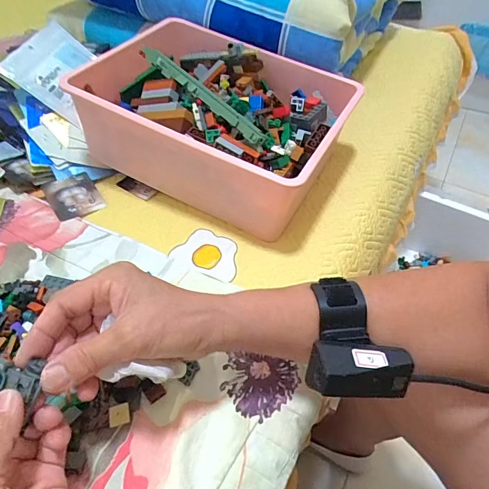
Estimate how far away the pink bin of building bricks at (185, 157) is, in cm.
52.4
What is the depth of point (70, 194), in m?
0.491
